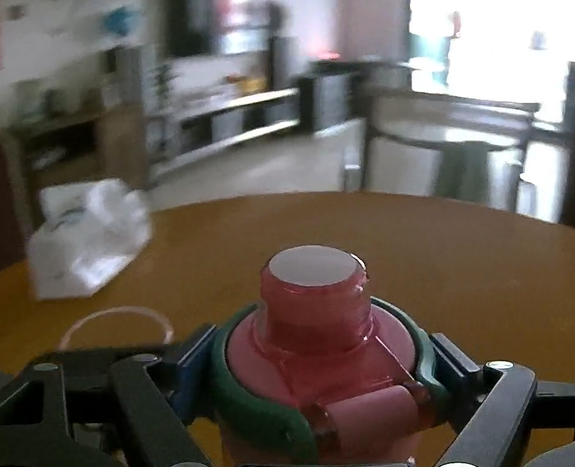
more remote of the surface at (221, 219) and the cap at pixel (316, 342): The surface at (221, 219).
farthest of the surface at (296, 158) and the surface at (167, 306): The surface at (296, 158).
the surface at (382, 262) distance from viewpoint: 21.7 inches.
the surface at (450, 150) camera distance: 43.8 inches.
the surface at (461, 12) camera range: 185.4 inches.
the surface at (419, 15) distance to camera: 196.9 inches.
